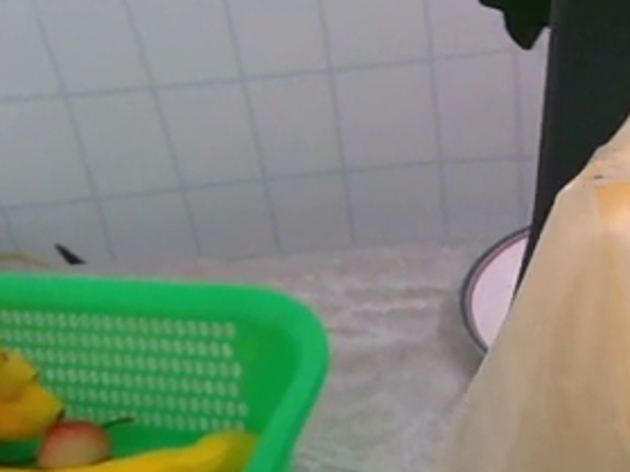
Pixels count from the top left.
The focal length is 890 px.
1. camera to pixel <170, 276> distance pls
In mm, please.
Approx. 695 mm
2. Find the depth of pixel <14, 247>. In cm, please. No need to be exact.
Approx. 81 cm
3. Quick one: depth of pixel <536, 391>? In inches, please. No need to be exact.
Approx. 3 in
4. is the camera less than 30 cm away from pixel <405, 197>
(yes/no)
No
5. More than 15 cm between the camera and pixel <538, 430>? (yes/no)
No
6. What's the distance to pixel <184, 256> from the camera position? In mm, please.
Approx. 796 mm
